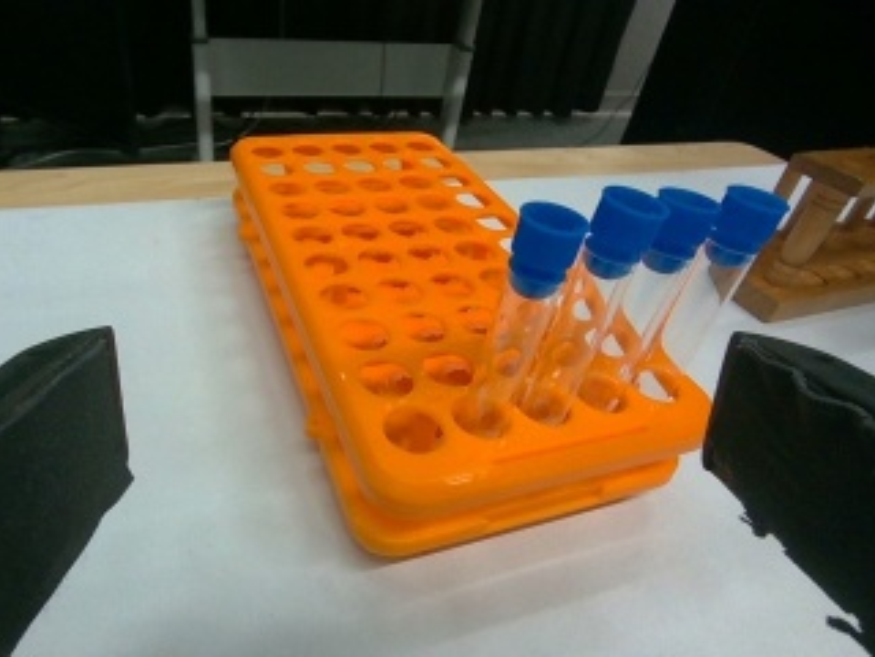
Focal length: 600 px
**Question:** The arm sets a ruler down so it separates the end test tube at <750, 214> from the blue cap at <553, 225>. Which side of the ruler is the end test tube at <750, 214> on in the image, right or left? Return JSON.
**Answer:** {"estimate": "right"}

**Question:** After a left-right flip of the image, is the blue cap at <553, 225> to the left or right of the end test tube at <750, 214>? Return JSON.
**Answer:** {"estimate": "right"}

